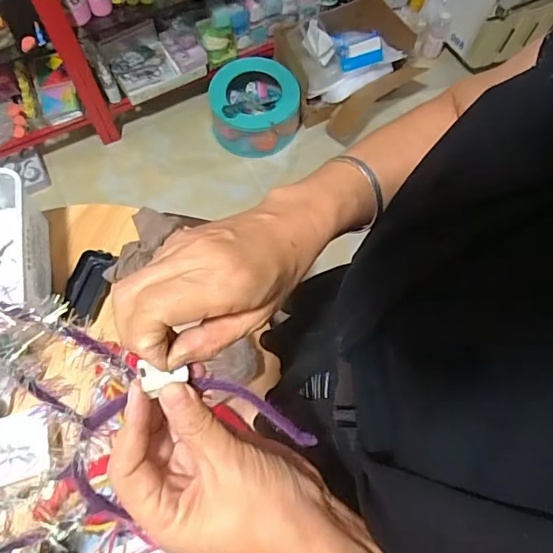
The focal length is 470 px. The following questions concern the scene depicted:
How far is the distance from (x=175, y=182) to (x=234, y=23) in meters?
0.539

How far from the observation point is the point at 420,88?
1626 mm

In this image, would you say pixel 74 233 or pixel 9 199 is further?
pixel 74 233

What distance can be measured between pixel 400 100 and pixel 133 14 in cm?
91.4

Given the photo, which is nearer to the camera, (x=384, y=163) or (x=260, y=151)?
(x=384, y=163)

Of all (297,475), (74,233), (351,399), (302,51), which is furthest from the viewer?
(302,51)

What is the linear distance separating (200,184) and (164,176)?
12.7 cm

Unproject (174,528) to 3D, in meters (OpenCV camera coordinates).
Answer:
(-0.053, 0.121, 0.254)

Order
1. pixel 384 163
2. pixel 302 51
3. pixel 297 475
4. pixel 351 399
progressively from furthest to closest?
pixel 302 51 → pixel 351 399 → pixel 384 163 → pixel 297 475

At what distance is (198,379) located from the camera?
0.277m

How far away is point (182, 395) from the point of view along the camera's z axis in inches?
10.35

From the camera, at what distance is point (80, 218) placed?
2.364ft

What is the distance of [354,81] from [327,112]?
130 mm

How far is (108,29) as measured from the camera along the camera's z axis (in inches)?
50.28

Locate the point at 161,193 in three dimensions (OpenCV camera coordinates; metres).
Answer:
(-0.387, -0.286, 1.515)

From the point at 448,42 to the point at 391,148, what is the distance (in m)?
1.548

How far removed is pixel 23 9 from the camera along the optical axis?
1111mm

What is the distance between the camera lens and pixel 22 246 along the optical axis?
0.603m

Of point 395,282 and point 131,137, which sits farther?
point 131,137

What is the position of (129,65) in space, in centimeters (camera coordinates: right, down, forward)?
(-46.3, -66.6, 136.3)

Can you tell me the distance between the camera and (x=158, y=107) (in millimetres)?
1534

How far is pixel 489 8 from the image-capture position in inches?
58.31

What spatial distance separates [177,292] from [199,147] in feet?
4.630
